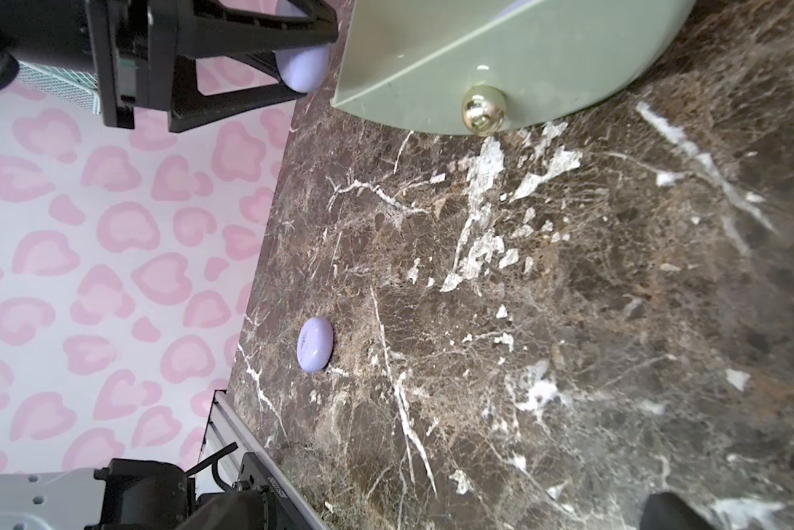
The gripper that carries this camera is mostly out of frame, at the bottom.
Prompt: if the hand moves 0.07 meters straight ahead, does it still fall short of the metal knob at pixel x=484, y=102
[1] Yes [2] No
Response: [1]

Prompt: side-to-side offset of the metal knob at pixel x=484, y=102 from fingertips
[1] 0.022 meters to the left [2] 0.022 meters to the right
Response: [2]

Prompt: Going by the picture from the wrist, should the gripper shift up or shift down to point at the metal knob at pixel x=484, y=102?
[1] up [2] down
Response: [1]

